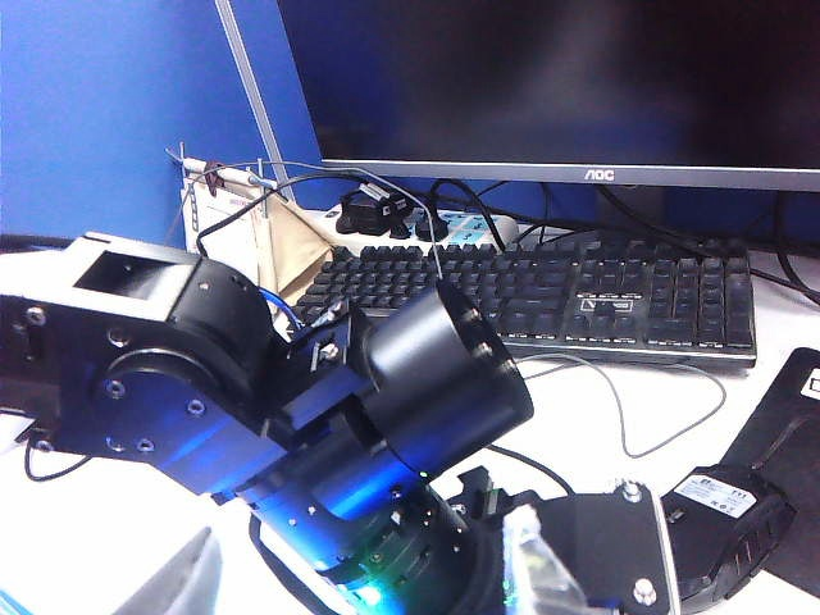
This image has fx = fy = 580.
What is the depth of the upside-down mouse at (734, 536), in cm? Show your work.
Real span ≈ 6.7 cm
Edges: (721, 466), (743, 585)
Span in the image = √((743 - 721)² + (585 - 466)²) = 121 px
Distance = focal length × real span / span in the image = 580 × 6.7 / 121 = 32.1 cm
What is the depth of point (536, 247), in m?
0.58
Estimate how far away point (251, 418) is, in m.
0.19
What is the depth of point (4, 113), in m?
0.56
